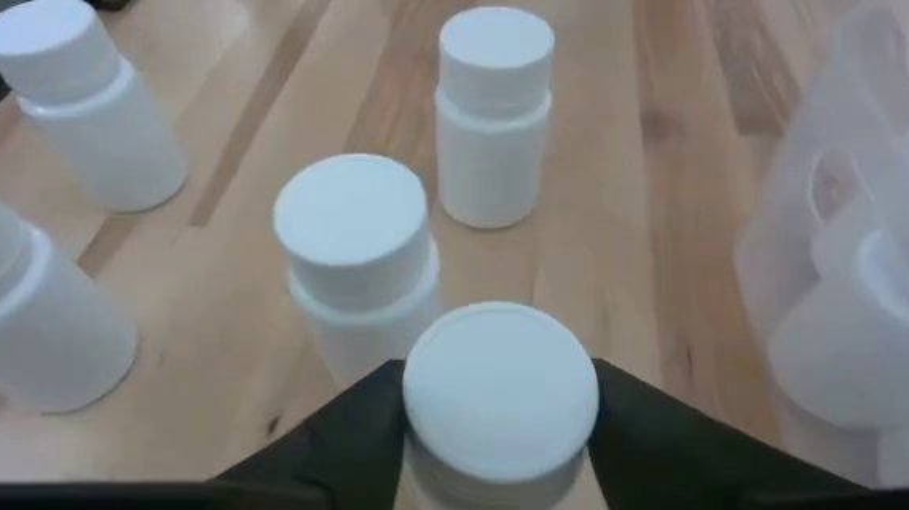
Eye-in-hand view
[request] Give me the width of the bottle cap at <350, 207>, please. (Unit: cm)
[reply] approximately 3.5 centimeters
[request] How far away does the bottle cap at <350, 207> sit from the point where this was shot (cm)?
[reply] approximately 12.0 centimeters
